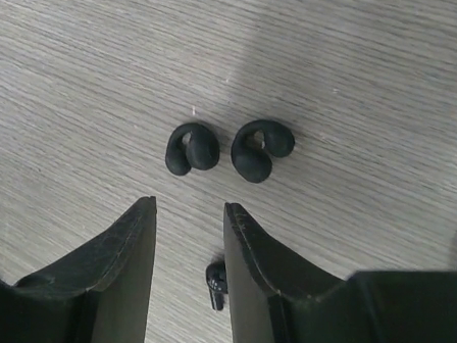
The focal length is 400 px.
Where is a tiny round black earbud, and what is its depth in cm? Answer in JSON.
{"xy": [197, 153], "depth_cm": 16.8}
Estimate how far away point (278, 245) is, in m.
0.10
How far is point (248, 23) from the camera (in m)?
0.16
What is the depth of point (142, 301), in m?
0.12
